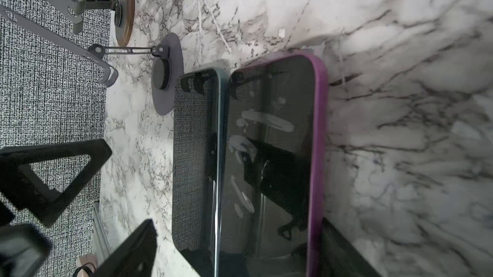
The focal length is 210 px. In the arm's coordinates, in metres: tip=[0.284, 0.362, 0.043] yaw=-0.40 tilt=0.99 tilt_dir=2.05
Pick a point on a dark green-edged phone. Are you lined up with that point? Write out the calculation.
Dark green-edged phone: at (198, 161)
Spot straight below the gripper: (264, 218)
Gap right in the image ≈ -0.064 m
Gap up in the image ≈ 0.023 m
Image right, in the arm's axes = (cos(yaw), sin(yaw)) = (cos(-0.40), sin(-0.40)) = (0.921, -0.389)
Image up, in the arm's axes = (-sin(yaw), cos(yaw)) = (0.389, 0.921)
Move = gap right × image right + gap up × image up = -0.064 × (0.921, -0.389) + 0.023 × (0.389, 0.921) = (-0.050, 0.046) m
Target = tip + move = (0.284, 0.362) + (-0.050, 0.046) = (0.234, 0.408) m
Length of the move = √((-0.050)² + 0.046²) = 0.068 m
Lined up (within 0.02 m)? 0.068 ≥ 0.02, so no
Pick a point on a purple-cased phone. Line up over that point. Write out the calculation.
Purple-cased phone: at (272, 161)
Spot straight below the gripper: (264, 218)
Gap right in the image ≈ 0.009 m
Gap up in the image ≈ 0.029 m
Image right, in the arm's axes = (cos(yaw), sin(yaw)) = (cos(-0.40), sin(-0.40)) = (0.921, -0.389)
Image up, in the arm's axes = (-sin(yaw), cos(yaw)) = (0.389, 0.921)
Move = gap right × image right + gap up × image up = 0.009 × (0.921, -0.389) + 0.029 × (0.389, 0.921) = (0.020, 0.023) m
Target = tip + move = (0.284, 0.362) + (0.020, 0.023) = (0.304, 0.385) m
Length of the move = √(0.020² + 0.023²) = 0.030 m
Lined up before the move (within 0.02 m)? 0.030 ≥ 0.02, so no
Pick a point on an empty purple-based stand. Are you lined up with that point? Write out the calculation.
Empty purple-based stand: at (166, 74)
Spot straight below the gripper: (264, 218)
Gap right in the image ≈ -0.132 m
Gap up in the image ≈ 0.103 m
Image right, in the arm's axes = (cos(yaw), sin(yaw)) = (cos(-0.40), sin(-0.40)) = (0.921, -0.389)
Image up, in the arm's axes = (-sin(yaw), cos(yaw)) = (0.389, 0.921)
Move = gap right × image right + gap up × image up = -0.132 × (0.921, -0.389) + 0.103 × (0.389, 0.921) = (-0.082, 0.146) m
Target = tip + move = (0.284, 0.362) + (-0.082, 0.146) = (0.202, 0.508) m
Length of the move = √((-0.082)² + 0.146²) = 0.167 m
Lined up (within 0.02 m)? 0.167 ≥ 0.02, so no
